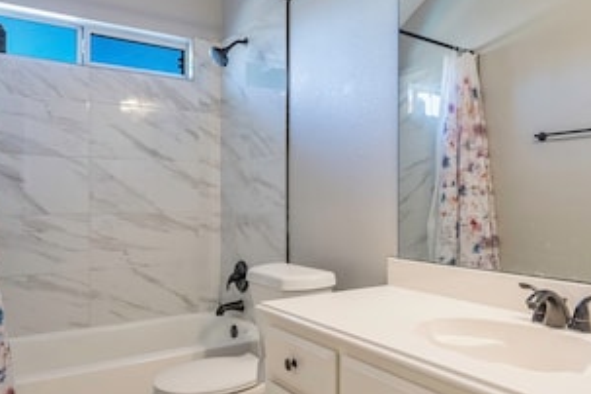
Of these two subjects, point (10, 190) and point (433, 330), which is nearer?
point (433, 330)

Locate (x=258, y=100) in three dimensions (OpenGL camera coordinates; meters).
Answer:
(-0.18, 0.52, -2.73)

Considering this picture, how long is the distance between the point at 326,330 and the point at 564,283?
620 millimetres

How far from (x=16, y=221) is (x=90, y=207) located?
1.13 feet

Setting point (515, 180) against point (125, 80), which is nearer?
point (515, 180)

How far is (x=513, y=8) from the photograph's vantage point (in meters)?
1.43

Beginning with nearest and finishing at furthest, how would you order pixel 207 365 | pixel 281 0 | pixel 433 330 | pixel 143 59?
pixel 433 330 < pixel 207 365 < pixel 281 0 < pixel 143 59

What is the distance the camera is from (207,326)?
2.91 metres

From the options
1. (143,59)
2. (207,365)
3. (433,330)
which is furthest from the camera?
(143,59)

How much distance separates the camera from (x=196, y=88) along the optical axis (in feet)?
10.1

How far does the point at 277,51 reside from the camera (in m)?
2.53

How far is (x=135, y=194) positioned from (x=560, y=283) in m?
2.30

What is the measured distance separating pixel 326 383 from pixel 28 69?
230cm

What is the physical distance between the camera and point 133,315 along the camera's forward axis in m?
2.86

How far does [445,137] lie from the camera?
5.36 ft

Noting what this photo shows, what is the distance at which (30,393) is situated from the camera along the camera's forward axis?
2096mm

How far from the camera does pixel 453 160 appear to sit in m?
1.62

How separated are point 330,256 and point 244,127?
108 cm

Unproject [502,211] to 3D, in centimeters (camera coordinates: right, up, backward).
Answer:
(62, -4, -146)

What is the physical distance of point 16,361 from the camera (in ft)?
8.32

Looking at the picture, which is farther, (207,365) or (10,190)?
(10,190)

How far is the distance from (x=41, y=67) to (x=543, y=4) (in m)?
2.38

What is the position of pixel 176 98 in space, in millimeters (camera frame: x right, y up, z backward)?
(-683, 578, -3029)
